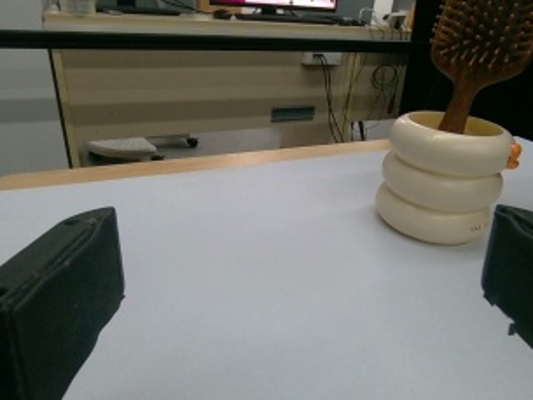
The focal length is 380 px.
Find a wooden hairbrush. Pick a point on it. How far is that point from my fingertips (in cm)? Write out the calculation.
Where the fingertips would meet: at (293, 222), depth ≈ 11.4 cm
Wooden hairbrush: at (493, 18), depth ≈ 31.1 cm
Forward = object depth − fingertip depth = 31.1 − 11.4 = 19.7 cm
Right of the fingertips ≈ 18.3 cm
Down from the fingertips ≈ -15.6 cm
Straight-line distance = √(forward² + right² + down²) = √(19.7² + 18.3² + (-15.6)²) = 31.1 cm
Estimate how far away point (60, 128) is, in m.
1.29
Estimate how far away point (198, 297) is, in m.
0.26
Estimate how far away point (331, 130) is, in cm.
178.7
